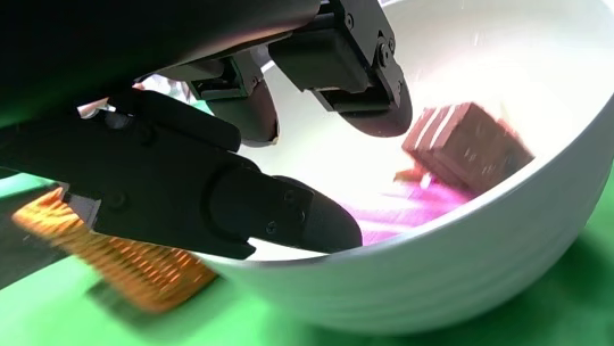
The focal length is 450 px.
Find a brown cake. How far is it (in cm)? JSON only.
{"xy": [465, 143], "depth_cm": 20.3}
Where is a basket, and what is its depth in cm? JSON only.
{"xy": [117, 255], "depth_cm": 25.5}
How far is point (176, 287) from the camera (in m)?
0.282
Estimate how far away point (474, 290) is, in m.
0.139
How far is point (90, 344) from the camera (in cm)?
27.5
